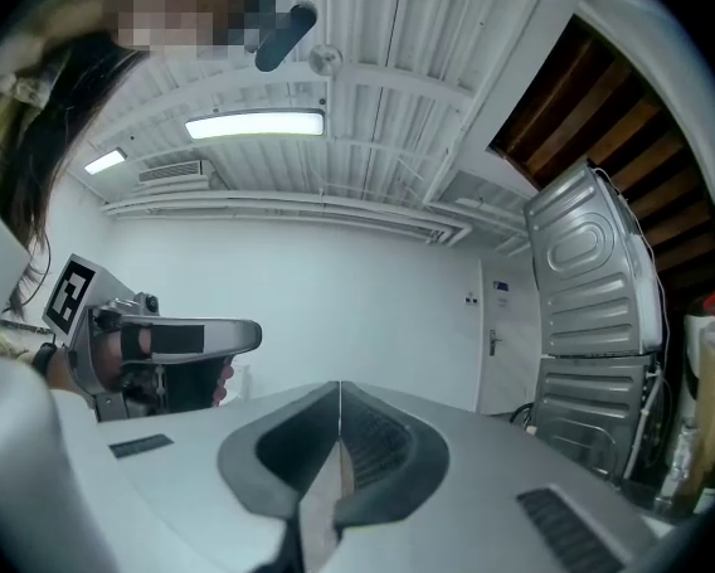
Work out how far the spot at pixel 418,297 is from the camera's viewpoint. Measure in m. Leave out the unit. 2.18
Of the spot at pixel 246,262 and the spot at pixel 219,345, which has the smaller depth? spot at pixel 219,345
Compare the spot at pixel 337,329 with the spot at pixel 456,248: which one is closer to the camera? spot at pixel 337,329
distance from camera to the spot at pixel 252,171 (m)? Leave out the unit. 1.88
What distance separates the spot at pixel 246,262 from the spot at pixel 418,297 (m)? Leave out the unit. 2.11
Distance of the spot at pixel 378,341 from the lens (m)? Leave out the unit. 2.01
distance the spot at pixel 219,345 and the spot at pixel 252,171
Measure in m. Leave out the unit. 2.54
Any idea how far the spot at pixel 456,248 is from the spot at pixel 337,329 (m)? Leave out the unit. 1.87
